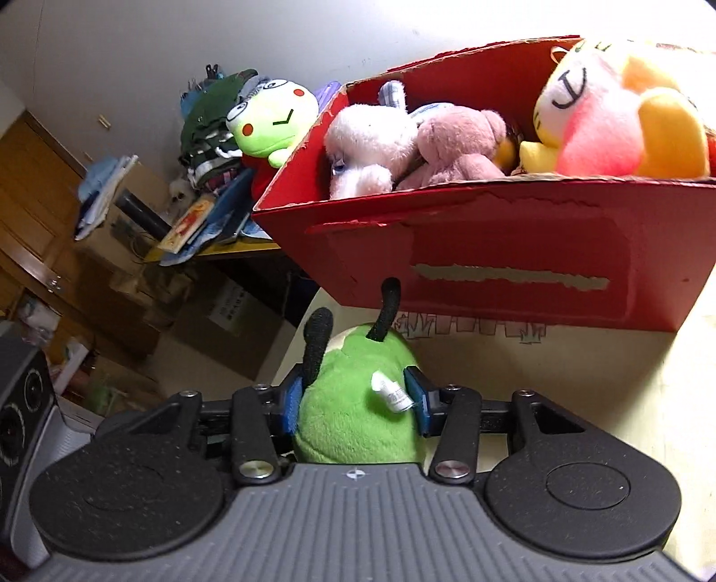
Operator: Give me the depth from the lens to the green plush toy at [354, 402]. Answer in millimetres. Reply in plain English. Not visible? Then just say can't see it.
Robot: It's 112 mm away.
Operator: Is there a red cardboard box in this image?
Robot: yes
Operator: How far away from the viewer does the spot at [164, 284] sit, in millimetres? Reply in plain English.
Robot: The camera is 1104 mm from the spot at [164, 284].
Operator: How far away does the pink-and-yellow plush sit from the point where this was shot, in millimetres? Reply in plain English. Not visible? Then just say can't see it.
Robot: Its depth is about 118 mm.
